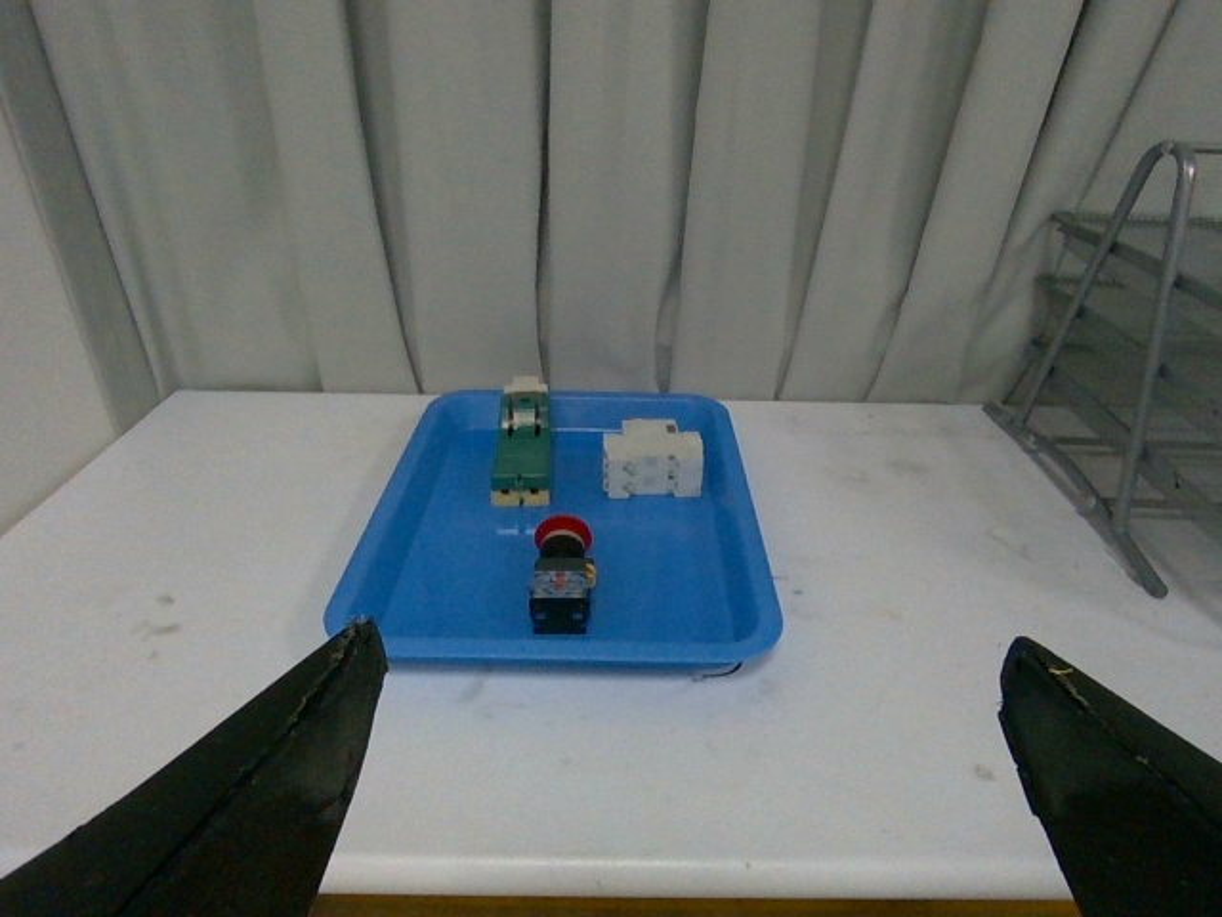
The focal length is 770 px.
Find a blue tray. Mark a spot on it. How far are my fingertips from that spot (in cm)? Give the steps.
Where the fingertips would meet: at (677, 630), depth ≈ 10.2 cm
Blue tray: at (443, 558), depth ≈ 52.6 cm
Forward = object depth - fingertip depth = 52.6 - 10.2 = 42.4 cm
Right of the fingertips ≈ -12.4 cm
Down from the fingertips ≈ 4.0 cm
Straight-line distance = √(forward² + right² + down²) = √(42.4² + (-12.4)² + 4.0²) = 44.4 cm
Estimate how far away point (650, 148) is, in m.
0.595
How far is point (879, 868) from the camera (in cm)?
34.4
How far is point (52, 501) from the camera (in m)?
0.579
